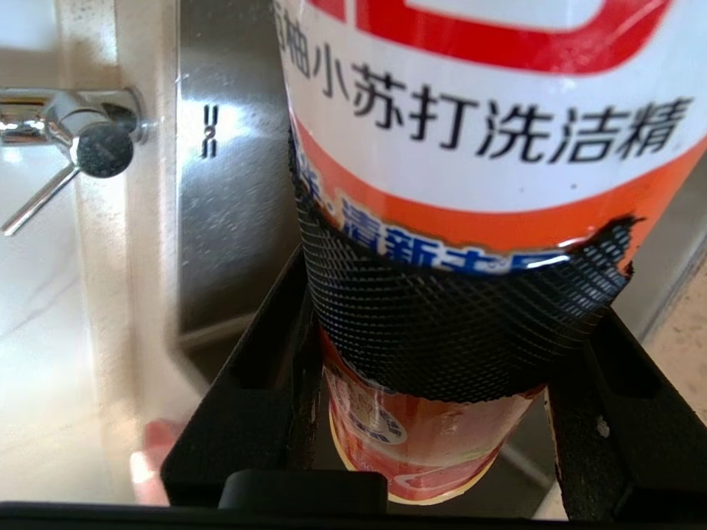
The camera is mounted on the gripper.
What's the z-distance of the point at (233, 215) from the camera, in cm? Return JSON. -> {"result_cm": 52}
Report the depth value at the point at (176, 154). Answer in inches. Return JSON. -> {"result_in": 18}
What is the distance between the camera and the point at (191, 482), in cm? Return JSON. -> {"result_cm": 7}
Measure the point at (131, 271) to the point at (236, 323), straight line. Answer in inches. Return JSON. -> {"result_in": 5}
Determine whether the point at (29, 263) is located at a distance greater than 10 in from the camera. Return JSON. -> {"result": true}
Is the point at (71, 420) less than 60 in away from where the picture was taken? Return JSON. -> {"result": true}
